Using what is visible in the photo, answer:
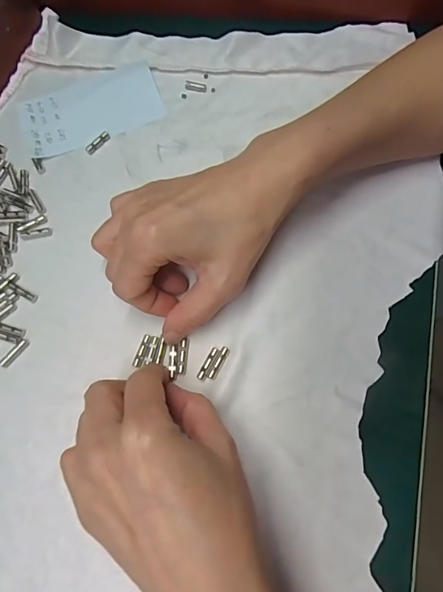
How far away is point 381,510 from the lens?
0.21 meters

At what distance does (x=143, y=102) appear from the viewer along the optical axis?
0.30 meters

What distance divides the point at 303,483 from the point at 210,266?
0.13 m

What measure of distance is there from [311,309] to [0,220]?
0.715 ft

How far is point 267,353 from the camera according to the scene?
0.24 m

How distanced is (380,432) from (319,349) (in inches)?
2.16

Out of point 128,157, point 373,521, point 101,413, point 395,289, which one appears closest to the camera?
point 101,413

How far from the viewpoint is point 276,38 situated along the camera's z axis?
0.31 m

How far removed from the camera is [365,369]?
0.23 m

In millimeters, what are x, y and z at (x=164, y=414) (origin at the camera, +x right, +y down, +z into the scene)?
(-25, 50, 174)

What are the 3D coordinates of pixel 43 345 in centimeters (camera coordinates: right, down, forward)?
(-11.1, 3.1, 25.3)

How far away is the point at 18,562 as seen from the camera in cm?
21.7

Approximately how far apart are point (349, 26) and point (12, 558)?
1.358 feet

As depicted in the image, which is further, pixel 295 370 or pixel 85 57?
pixel 85 57

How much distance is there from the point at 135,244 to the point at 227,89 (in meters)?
0.17

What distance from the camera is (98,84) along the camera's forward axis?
31.1 centimetres

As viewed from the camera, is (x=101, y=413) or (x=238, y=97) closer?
(x=101, y=413)

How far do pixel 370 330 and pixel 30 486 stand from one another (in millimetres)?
214

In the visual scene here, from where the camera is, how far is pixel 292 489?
0.724 feet

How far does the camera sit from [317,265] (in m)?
0.26

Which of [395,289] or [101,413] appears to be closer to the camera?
[101,413]

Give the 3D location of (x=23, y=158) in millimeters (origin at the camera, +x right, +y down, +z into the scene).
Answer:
(-143, -99, 292)

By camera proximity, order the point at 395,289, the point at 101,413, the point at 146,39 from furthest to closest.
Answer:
the point at 146,39, the point at 395,289, the point at 101,413
